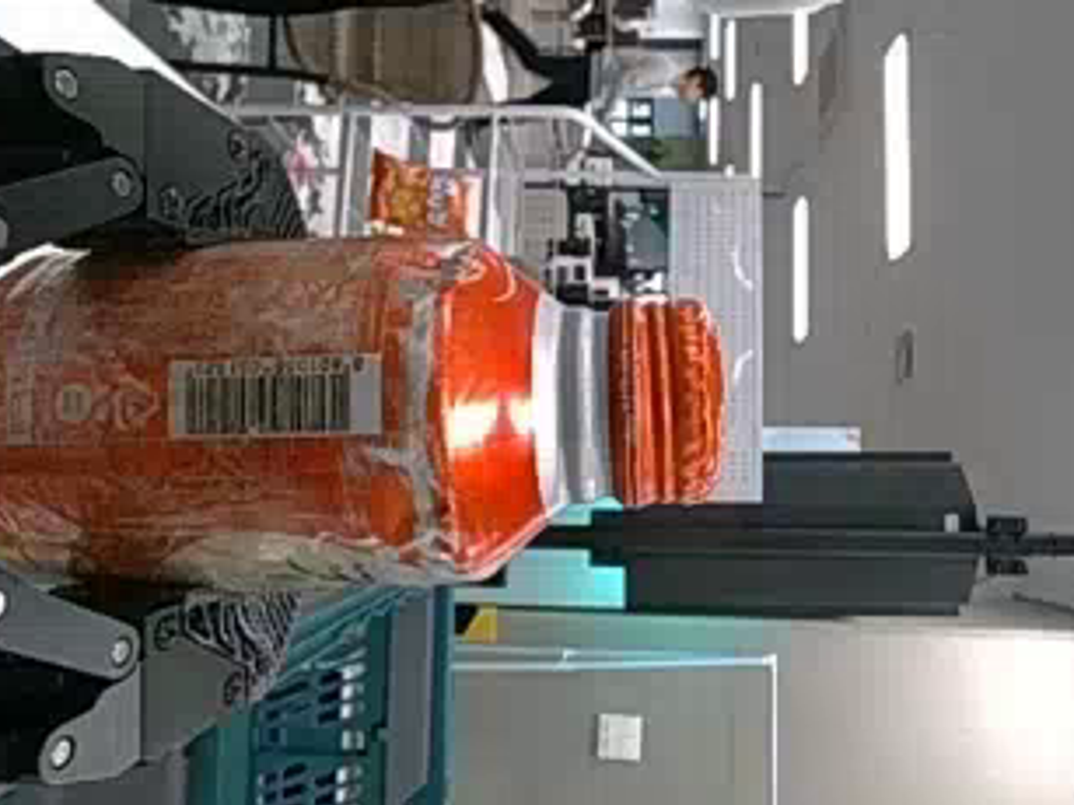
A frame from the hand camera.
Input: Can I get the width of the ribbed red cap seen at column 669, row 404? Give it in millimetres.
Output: around 21 millimetres
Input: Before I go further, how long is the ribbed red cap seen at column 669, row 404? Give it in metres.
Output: around 0.038 metres
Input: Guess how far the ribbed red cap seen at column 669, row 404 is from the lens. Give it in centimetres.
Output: around 13.7 centimetres
